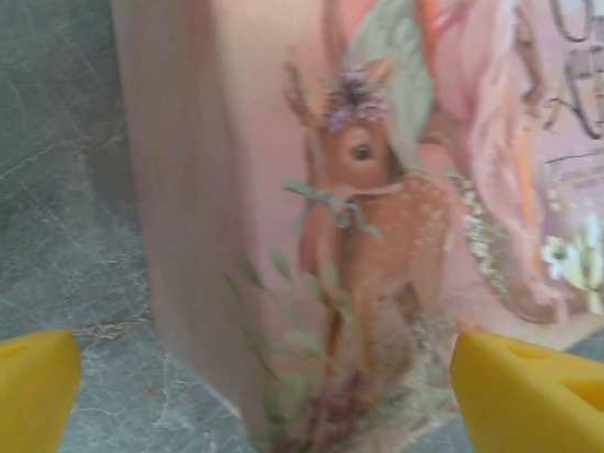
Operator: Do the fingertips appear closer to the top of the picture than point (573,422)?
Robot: yes
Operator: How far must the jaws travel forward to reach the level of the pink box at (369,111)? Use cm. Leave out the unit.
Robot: 2.2
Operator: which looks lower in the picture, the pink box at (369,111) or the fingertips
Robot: the fingertips
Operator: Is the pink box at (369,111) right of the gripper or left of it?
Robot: right
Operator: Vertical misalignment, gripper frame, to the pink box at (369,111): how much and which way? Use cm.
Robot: up 4.7
